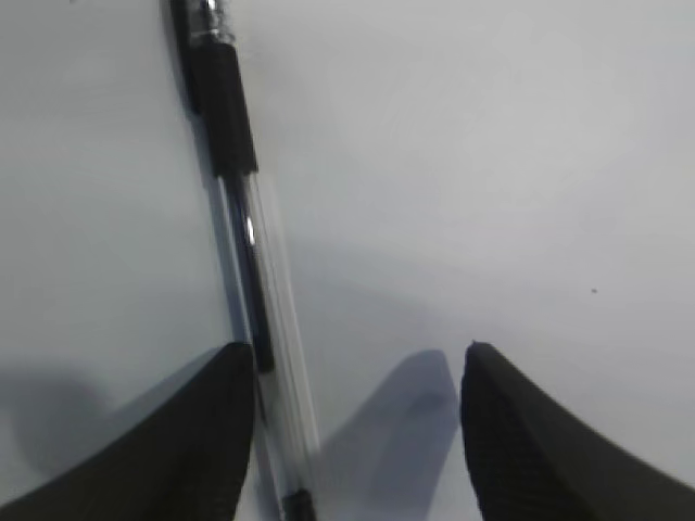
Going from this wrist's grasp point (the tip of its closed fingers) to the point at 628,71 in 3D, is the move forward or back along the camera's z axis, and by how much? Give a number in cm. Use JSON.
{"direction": "forward", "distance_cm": 2.1}

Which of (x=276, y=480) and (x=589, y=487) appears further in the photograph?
(x=276, y=480)

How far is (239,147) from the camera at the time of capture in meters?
0.125

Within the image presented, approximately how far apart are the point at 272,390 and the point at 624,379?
8.9cm

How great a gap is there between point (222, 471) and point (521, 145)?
10.3cm

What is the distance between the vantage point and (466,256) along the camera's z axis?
134mm

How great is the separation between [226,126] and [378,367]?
6.8 cm

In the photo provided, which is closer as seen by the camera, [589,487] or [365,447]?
[589,487]

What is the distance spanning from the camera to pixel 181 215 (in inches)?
5.00

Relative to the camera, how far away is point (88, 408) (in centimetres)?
12.2

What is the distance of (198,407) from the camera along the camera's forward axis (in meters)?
0.089

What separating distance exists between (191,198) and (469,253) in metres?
0.069

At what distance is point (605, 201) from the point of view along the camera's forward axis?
0.139 metres

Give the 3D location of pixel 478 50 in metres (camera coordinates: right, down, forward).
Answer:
(0.033, -0.049, 0.138)

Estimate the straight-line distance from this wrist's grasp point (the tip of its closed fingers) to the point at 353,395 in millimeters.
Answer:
10

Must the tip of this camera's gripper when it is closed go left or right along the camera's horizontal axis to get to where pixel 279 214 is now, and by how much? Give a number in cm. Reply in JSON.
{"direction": "left", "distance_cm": 1.9}

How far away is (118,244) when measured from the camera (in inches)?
4.93

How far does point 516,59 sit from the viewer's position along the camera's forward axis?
0.455 feet

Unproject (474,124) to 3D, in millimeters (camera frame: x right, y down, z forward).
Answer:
(32, -30, 136)

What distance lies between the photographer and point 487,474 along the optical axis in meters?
0.102

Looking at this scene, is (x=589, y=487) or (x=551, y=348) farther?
(x=551, y=348)

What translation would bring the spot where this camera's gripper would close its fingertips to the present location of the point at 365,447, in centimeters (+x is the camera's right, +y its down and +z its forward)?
(0.2, 1.7, 0.8)

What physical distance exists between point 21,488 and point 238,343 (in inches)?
2.31

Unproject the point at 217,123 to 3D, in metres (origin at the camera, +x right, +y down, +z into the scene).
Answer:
(-0.030, -0.028, 0.123)
